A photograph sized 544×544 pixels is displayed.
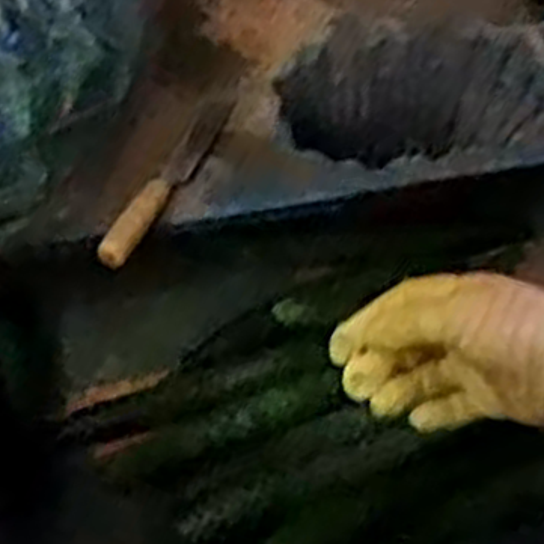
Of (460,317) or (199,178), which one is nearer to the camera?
(460,317)

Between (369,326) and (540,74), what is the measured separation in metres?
0.53

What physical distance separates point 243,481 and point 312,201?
23.8cm

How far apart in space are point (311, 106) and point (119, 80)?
0.732 ft

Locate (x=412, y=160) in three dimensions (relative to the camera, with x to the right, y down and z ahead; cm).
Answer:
(11.8, -9.5, 103.0)

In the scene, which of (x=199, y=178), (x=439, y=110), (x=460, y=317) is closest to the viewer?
(x=460, y=317)

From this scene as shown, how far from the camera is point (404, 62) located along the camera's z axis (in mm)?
1102

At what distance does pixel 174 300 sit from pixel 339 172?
194 millimetres

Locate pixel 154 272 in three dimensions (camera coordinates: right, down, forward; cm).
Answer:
(-10.5, 0.0, 107.2)

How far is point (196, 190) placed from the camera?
1.00m

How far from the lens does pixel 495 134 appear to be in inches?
43.60

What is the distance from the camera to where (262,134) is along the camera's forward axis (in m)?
1.04

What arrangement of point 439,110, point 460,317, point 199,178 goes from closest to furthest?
point 460,317
point 199,178
point 439,110

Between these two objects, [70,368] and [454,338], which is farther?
[70,368]

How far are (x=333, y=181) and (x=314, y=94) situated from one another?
0.325 ft

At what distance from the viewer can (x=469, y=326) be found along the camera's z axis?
0.63 metres

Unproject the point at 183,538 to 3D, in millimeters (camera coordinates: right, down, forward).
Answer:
(-69, 203, 934)

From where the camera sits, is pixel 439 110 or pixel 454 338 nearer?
pixel 454 338

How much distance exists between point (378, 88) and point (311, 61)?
0.218 ft

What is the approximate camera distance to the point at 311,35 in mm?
1122

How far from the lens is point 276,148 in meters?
1.04

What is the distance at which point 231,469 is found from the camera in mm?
980

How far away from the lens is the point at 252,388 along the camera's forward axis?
102.6 centimetres
